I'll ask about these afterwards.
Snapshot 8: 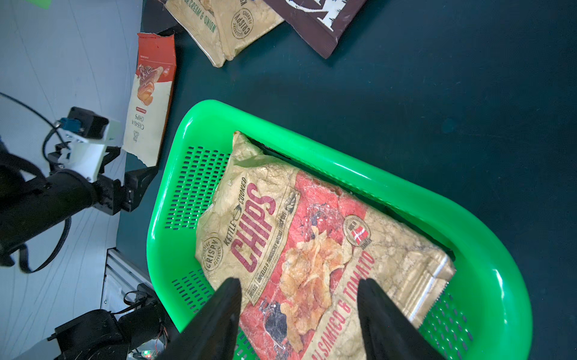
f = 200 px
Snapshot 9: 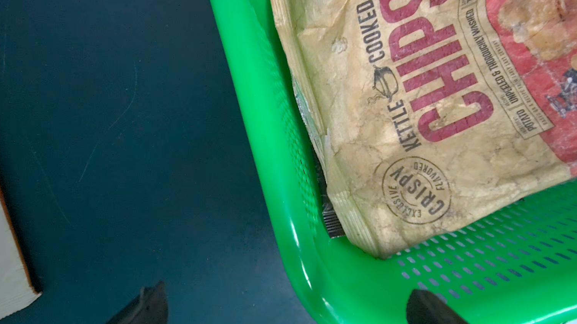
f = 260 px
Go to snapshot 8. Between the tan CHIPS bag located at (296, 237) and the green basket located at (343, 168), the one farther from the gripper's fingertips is the tan CHIPS bag.
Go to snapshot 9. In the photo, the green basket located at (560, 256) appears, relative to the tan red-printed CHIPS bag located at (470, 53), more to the right.
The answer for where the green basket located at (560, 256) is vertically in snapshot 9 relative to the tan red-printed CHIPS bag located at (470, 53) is down.
